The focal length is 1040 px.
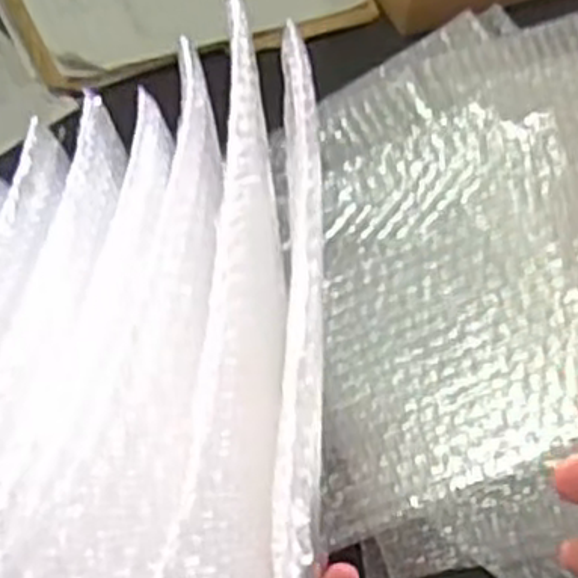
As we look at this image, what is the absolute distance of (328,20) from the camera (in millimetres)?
923

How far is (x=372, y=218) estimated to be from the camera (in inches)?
29.07

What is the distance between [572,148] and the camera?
736 mm

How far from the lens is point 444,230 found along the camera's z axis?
28.12 inches

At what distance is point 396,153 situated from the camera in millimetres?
758

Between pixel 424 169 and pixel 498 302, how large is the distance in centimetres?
12.3

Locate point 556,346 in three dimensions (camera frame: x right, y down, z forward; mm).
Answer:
(165, 36, 647)

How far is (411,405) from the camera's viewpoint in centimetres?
66.2

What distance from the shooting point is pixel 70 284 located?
0.964 ft

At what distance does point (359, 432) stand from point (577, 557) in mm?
361

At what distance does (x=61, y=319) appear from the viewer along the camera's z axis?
0.283 m

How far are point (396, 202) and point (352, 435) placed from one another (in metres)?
0.174

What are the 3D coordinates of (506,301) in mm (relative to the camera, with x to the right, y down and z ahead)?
(139, 8, 673)

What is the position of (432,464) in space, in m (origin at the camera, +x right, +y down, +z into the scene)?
(0.089, 0.109, 0.642)

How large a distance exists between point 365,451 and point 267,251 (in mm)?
362

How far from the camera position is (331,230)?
2.442ft

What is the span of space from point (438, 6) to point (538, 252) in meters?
0.306
